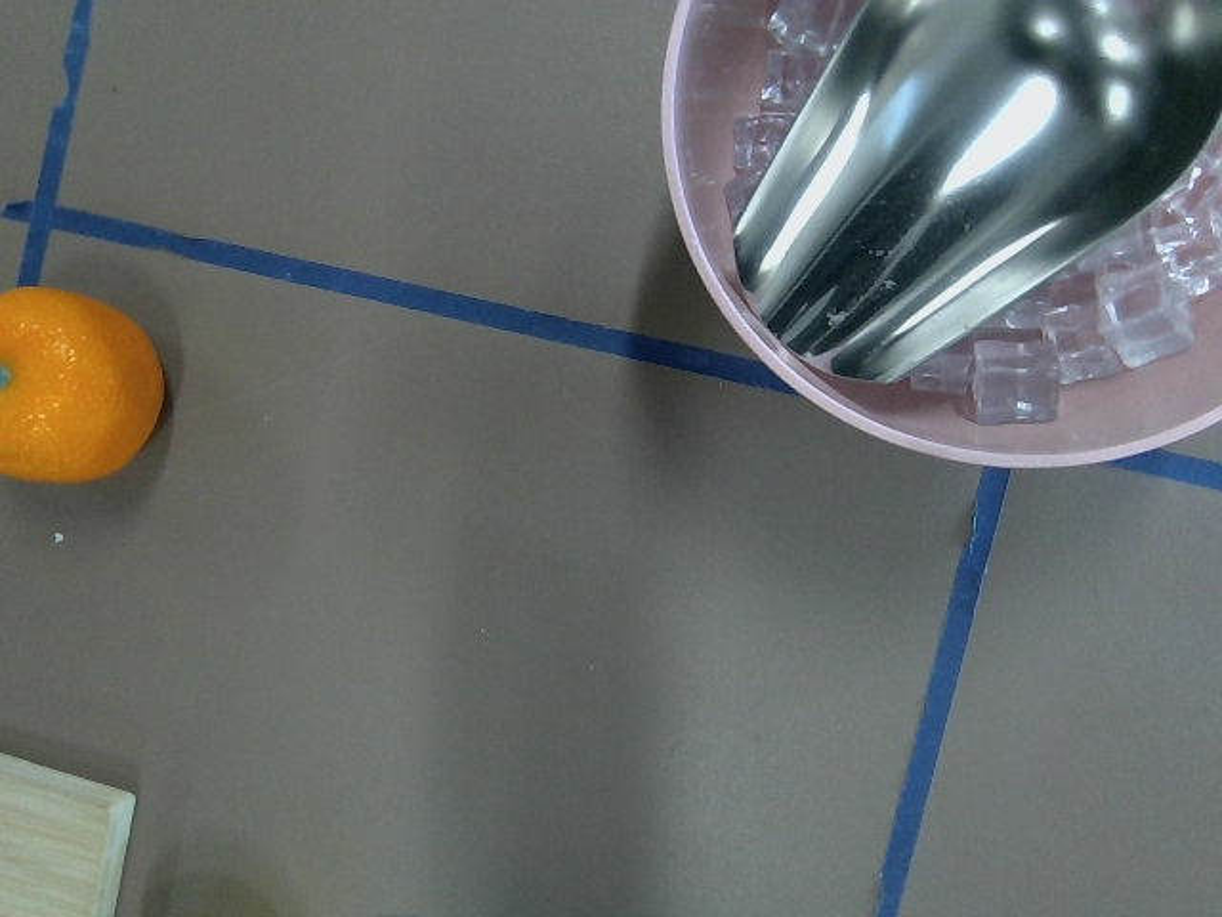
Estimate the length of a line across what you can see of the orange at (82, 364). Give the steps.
Real size ≈ 7.1 cm
Edges: (82, 295), (82, 480)
Size in pixels = 480 − 295 = 185 px
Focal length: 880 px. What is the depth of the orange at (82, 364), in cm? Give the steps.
Depth = focal length × real size / size in pixels = 880 × 7.1 / 185 = 33.8 cm
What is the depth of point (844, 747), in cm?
34.5
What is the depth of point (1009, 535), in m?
0.336
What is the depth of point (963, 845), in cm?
34.1
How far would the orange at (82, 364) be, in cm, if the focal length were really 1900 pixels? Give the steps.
Depth = focal length × real size / size in pixels = 1900 × 7.1 / 185 = 72.9 cm
